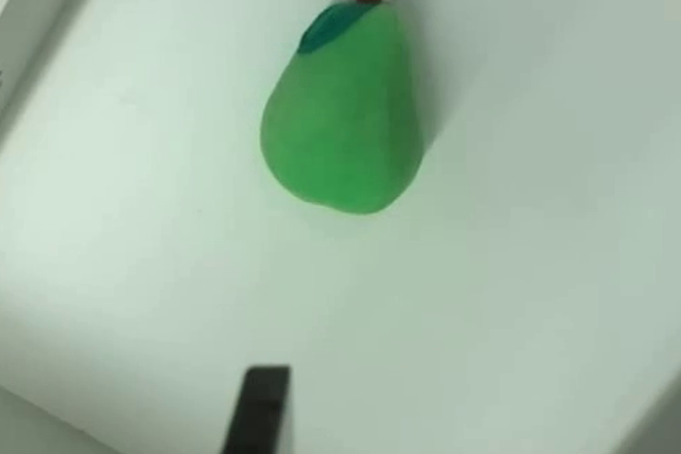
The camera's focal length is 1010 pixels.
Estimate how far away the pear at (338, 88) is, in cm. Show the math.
Actual span ≈ 5.8 cm
Opposite edges: (268, 100), (411, 76)
Apparent span = sqrt((411 - 268)^2 + (100 - 76)^2) = 145 px
Depth = focal length * actual span / apparent span = 1010 * 5.8 / 145 = 40.4 cm
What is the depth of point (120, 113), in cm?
42.1
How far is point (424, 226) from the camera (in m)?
0.44
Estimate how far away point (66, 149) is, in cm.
42.5
